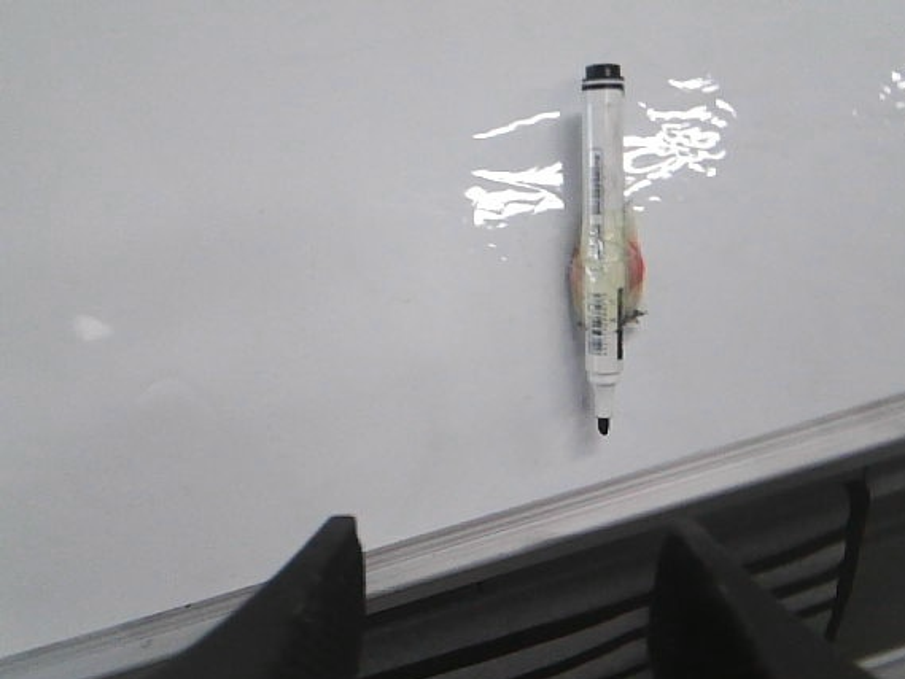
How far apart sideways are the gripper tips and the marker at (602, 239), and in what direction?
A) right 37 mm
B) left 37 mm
A

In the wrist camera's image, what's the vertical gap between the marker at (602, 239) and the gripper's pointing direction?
Up 9 mm.

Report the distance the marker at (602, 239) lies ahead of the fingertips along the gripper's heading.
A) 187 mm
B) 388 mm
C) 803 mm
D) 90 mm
A

